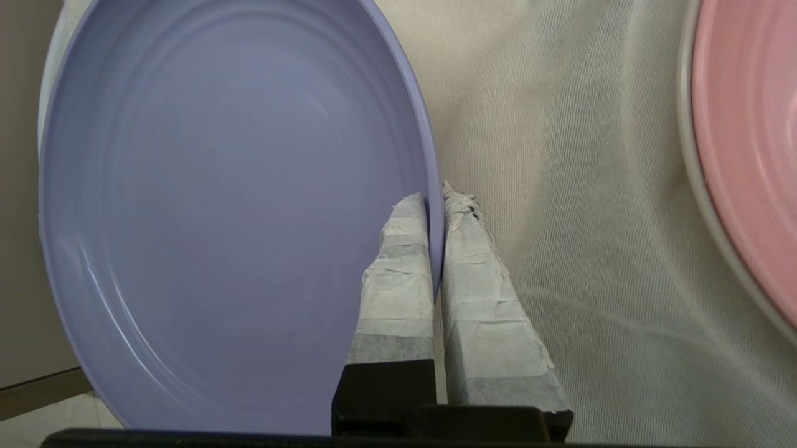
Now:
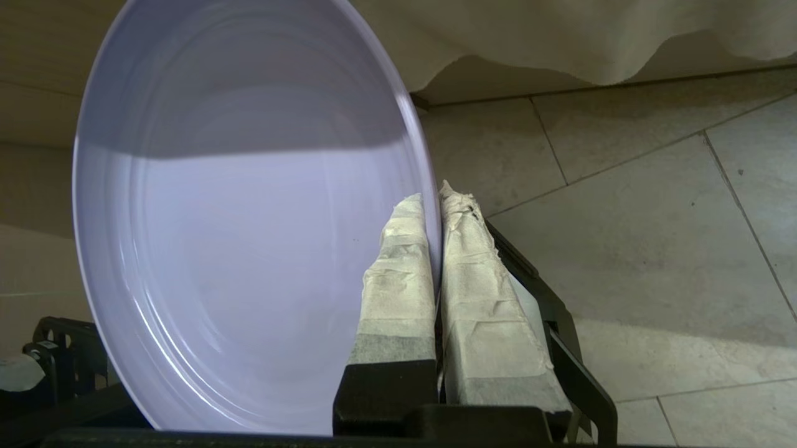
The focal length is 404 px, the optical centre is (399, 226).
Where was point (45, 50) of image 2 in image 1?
out of view
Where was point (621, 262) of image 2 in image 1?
out of view
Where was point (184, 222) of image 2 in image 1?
out of view
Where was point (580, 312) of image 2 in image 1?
out of view
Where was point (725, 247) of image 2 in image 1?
out of view
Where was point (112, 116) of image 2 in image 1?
out of view
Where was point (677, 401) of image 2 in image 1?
out of view
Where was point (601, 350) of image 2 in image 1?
out of view
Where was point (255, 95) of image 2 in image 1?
out of view
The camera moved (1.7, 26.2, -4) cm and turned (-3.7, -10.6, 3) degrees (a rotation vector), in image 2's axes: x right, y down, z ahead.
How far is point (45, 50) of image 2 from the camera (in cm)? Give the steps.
In image 1: out of view, so can't triangulate
Depth ≈ 38.2 cm
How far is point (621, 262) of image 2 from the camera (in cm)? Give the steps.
In image 1: out of view, so can't triangulate
Depth ≈ 59.6 cm
